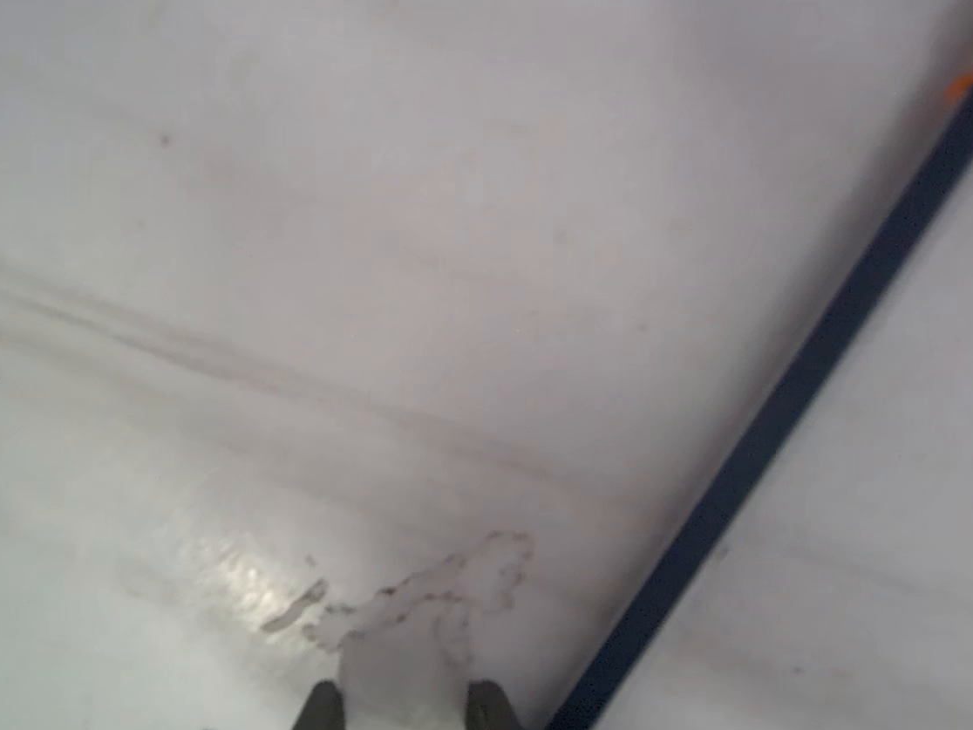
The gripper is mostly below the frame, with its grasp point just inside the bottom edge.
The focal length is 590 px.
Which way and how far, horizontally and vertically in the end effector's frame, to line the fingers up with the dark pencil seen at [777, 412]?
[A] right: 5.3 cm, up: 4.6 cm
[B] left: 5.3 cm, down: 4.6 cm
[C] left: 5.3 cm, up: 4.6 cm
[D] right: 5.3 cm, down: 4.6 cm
A

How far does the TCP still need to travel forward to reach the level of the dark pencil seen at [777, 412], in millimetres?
13 mm.

